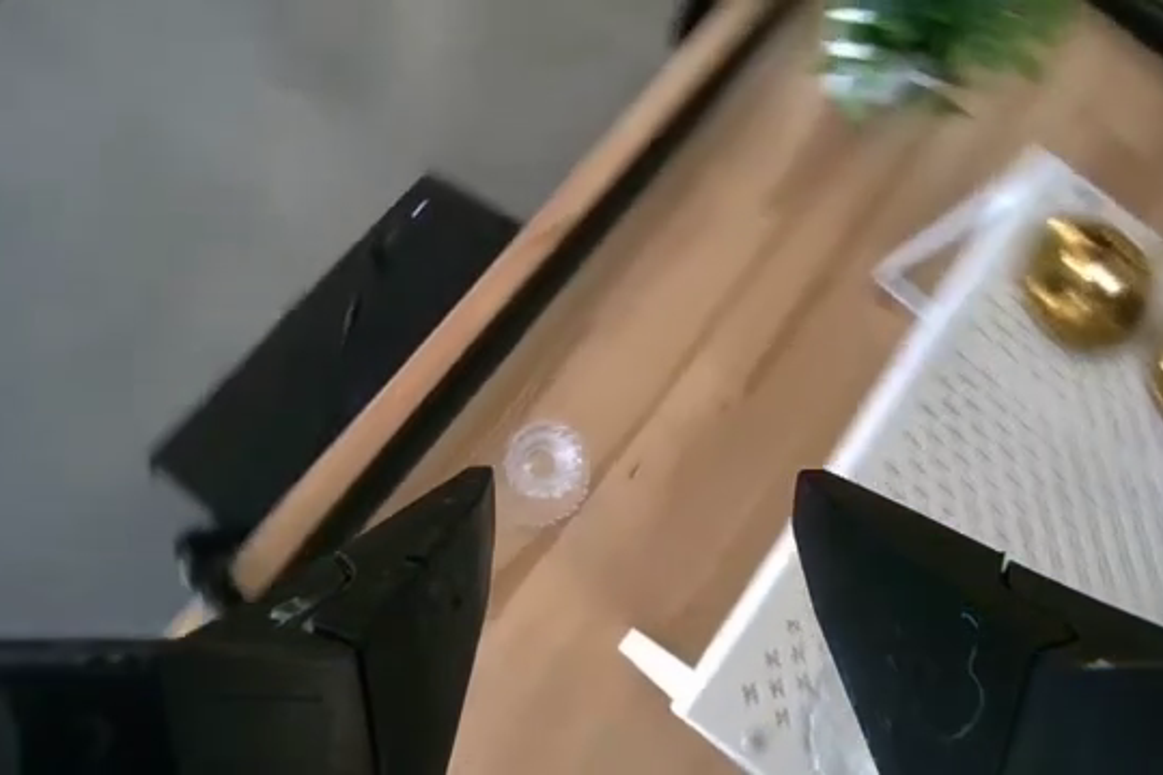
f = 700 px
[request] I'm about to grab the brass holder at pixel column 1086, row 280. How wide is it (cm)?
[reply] 6
